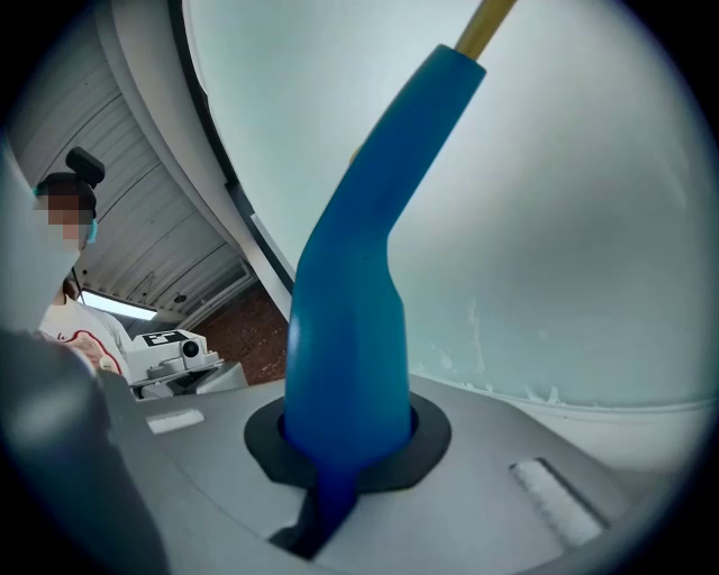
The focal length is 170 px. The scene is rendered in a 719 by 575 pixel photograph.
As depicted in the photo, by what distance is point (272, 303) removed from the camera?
2.895 m

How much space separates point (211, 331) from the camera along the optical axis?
2485 mm

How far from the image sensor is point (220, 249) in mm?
2120

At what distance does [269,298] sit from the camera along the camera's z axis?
290.9 centimetres

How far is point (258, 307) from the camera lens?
282.1 centimetres

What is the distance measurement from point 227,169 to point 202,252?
144.0cm

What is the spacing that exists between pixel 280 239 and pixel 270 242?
15.2cm

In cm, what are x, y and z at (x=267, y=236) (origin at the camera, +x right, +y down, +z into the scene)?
(-66.2, -33.8, 115.1)

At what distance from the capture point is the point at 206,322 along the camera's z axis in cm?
250.2

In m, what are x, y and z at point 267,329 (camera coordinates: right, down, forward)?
(-1.581, 0.853, 2.742)

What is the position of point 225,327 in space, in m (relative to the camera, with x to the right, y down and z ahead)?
(-2.404, 0.836, 2.572)

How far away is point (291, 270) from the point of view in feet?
3.654

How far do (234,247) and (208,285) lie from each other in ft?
3.889

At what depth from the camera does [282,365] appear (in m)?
2.619

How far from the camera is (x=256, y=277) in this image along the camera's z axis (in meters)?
2.793

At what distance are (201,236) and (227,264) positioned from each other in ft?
2.853

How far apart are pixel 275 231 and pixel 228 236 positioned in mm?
1368
